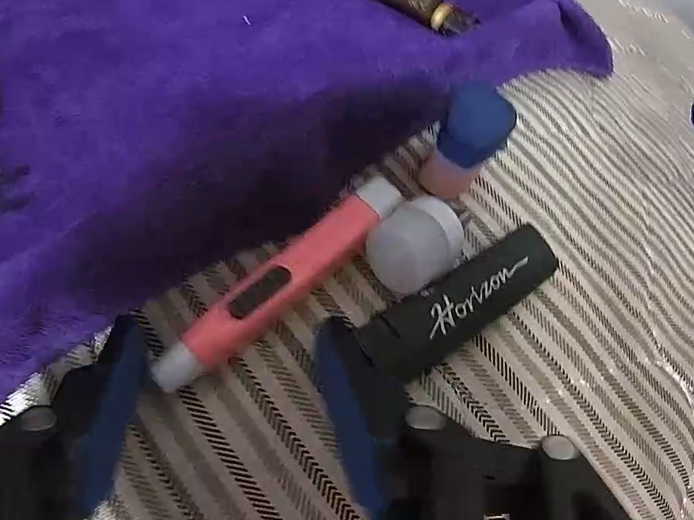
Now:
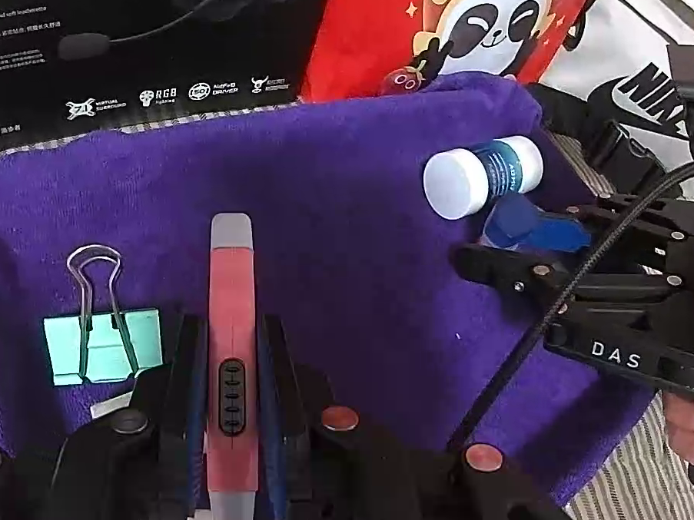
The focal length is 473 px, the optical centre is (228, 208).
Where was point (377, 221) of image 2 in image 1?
out of view
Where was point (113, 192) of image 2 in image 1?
out of view
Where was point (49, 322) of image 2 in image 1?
out of view
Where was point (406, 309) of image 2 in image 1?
[186, 11]
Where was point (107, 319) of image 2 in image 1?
out of view
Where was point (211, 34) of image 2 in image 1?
out of view
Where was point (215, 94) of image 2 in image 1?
out of view
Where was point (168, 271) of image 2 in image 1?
out of view
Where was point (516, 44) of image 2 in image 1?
out of view
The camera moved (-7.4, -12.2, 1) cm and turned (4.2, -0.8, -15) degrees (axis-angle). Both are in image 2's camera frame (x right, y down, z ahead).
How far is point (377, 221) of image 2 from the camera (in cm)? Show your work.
Same point in image 1: out of view, so can't triangulate
Depth: about 22.5 cm
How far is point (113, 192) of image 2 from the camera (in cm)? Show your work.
Same point in image 1: out of view, so can't triangulate
Depth: about 19.0 cm
